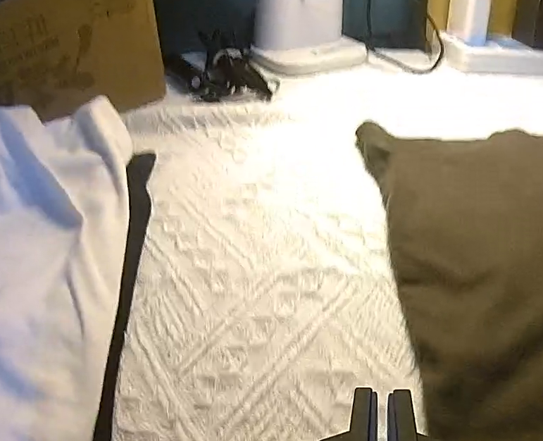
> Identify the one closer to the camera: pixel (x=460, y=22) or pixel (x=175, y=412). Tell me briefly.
Pixel (x=175, y=412).
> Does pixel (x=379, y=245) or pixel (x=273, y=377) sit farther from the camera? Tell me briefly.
Probably pixel (x=379, y=245).
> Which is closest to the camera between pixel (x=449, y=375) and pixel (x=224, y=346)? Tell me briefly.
Going with pixel (x=449, y=375).
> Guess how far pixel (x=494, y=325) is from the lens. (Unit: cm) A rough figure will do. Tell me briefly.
14 centimetres.
